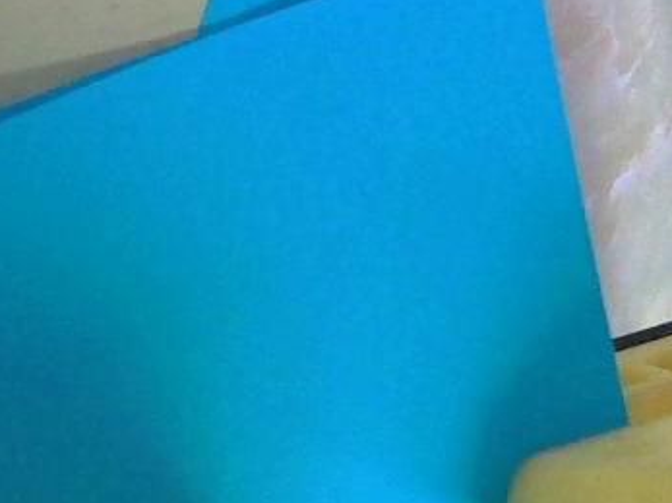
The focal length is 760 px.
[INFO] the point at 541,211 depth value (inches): 4.0
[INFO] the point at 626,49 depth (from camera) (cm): 17.7
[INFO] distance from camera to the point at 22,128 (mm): 63
